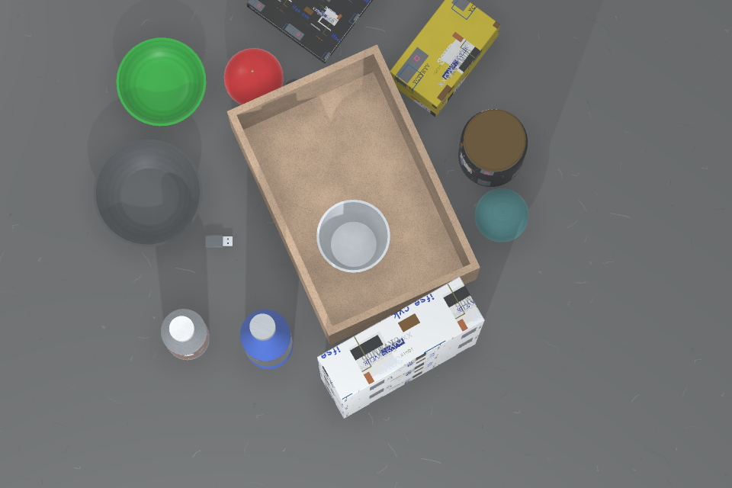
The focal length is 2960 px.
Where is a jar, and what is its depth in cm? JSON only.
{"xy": [492, 147], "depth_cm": 358.2}
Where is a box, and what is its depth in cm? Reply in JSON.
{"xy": [444, 53], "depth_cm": 364.4}
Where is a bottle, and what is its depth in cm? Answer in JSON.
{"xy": [185, 334], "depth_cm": 355.3}
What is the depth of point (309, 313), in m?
3.677
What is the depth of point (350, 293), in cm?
367.7
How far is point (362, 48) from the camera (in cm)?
372.0
